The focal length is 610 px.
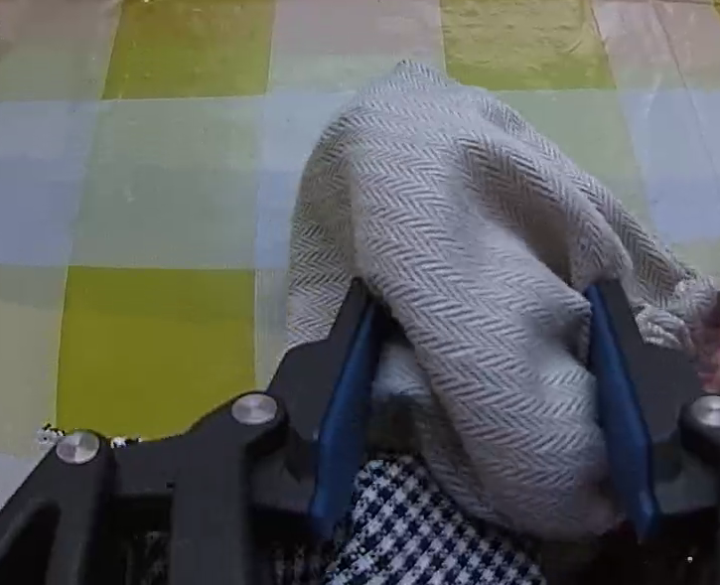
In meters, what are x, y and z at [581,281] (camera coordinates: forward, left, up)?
(0.112, -0.042, 0.001)

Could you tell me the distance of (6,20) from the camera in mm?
180

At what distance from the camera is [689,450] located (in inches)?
2.92

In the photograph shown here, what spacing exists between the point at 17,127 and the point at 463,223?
15.1cm

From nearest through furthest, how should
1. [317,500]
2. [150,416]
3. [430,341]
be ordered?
[317,500]
[430,341]
[150,416]

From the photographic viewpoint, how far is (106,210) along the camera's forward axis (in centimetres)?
16.6

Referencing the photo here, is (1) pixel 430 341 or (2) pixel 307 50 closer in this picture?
(1) pixel 430 341

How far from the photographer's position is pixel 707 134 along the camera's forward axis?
0.170 meters

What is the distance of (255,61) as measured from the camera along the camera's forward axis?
0.590 ft

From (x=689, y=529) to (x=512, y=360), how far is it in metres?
0.040

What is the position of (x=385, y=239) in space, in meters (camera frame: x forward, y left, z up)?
(0.107, -0.005, 0.009)

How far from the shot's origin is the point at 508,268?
106 millimetres

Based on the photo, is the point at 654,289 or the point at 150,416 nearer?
the point at 654,289

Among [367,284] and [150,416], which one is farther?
[150,416]

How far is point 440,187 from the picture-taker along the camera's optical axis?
0.109 meters

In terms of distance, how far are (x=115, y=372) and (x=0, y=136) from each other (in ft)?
0.287

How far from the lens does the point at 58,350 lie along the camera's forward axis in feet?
0.508

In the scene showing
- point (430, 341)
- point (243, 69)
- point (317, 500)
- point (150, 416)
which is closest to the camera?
point (317, 500)

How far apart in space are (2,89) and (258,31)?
0.307 ft

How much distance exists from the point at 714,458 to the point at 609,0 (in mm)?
179

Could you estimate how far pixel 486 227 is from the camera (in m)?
0.110

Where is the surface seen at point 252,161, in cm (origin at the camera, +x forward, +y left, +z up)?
(17.0, 3.1, 3.6)

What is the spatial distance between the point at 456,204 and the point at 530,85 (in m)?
0.090
